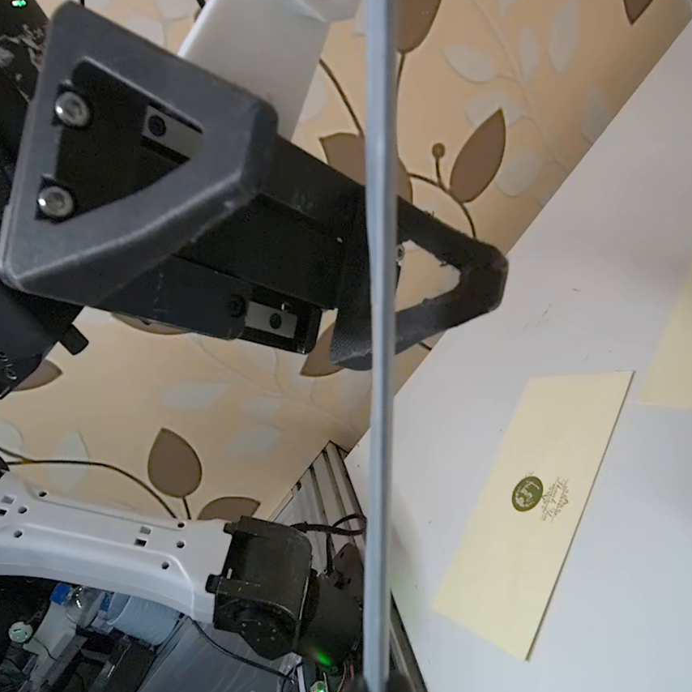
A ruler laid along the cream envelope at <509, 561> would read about 8.5 inches.
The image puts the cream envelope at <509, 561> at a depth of 16.7 inches.
